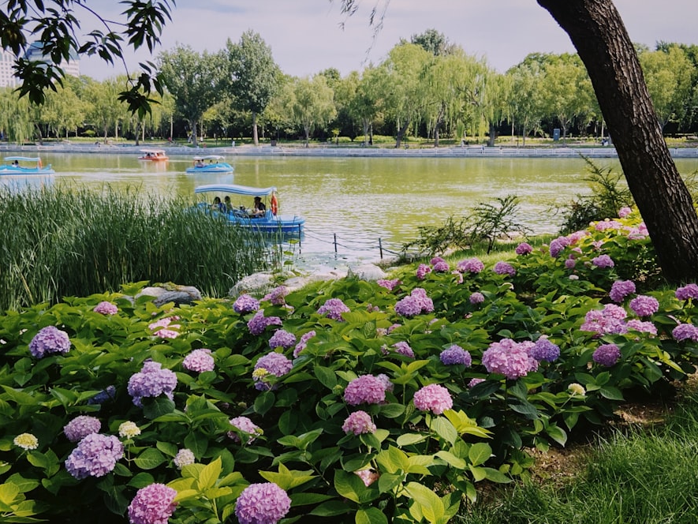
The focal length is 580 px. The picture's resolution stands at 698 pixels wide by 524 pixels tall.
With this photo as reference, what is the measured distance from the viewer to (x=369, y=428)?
1556mm

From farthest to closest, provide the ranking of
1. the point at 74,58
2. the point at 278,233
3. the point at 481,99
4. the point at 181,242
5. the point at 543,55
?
the point at 543,55 → the point at 481,99 → the point at 278,233 → the point at 181,242 → the point at 74,58

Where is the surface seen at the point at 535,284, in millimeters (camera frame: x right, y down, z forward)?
(1057, 127, 3312)

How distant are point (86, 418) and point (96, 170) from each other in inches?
1352

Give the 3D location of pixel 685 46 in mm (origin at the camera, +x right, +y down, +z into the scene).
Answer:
(32636, -20918, 57065)

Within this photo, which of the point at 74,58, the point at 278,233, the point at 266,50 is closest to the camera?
the point at 74,58

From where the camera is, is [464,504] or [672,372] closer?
[464,504]

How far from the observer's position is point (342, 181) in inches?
1033

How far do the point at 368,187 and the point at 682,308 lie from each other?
21.4m

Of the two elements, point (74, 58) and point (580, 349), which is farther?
point (74, 58)

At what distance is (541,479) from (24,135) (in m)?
59.4

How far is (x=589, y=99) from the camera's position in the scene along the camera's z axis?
156 ft

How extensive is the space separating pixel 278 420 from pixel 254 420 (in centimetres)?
10

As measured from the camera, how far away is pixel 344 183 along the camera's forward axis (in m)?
25.5

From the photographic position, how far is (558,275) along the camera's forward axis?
3.31 m

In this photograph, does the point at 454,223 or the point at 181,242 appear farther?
the point at 454,223

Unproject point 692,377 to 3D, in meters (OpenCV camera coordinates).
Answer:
(1.46, 0.49, 2.50)

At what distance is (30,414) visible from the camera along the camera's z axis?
5.45 ft

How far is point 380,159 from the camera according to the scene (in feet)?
142

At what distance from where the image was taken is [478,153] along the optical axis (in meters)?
43.3

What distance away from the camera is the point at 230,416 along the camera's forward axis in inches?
79.0

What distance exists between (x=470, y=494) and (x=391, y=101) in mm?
52082

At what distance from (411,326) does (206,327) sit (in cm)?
91
